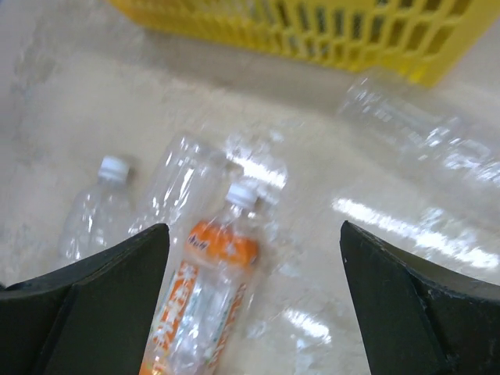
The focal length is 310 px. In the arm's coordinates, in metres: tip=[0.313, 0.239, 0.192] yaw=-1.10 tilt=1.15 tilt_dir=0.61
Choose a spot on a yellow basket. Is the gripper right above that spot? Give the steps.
Yellow basket: pixel (417, 38)
Spot straight below the gripper: (305, 250)
Error right in the image ≈ 0.103 m
Error up in the image ≈ 0.146 m
Image right, in the arm's axes = (cos(yaw), sin(yaw)) = (cos(-1.10), sin(-1.10)) = (0.454, -0.891)
Image up, in the arm's axes = (-sin(yaw), cos(yaw)) = (0.891, 0.454)
Move = error right × image right + error up × image up = 0.103 × (0.454, -0.891) + 0.146 × (0.891, 0.454) = (0.177, -0.025) m
New position = tip + move = (0.313, 0.239) + (0.177, -0.025) = (0.490, 0.214) m
Distance to move = √(0.177² + (-0.025)²) = 0.179 m
Lined up (within 0.02 m)? 0.179 ≥ 0.02, so no
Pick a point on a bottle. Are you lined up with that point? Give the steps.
Bottle: pixel (193, 322)
Spot straight below the gripper: (305, 250)
Error right in the image ≈ -0.099 m
Error up in the image ≈ -0.065 m
Image right, in the arm's axes = (cos(yaw), sin(yaw)) = (cos(-1.10), sin(-1.10)) = (0.454, -0.891)
Image up, in the arm's axes = (-sin(yaw), cos(yaw)) = (0.891, 0.454)
Move = error right × image right + error up × image up = -0.099 × (0.454, -0.891) + (-0.065) × (0.891, 0.454) = (-0.103, 0.059) m
New position = tip + move = (0.313, 0.239) + (-0.103, 0.059) = (0.210, 0.298) m
Distance to move = √((-0.103)² + 0.059²) = 0.119 m
Lined up (within 0.02 m)? 0.119 ≥ 0.02, so no
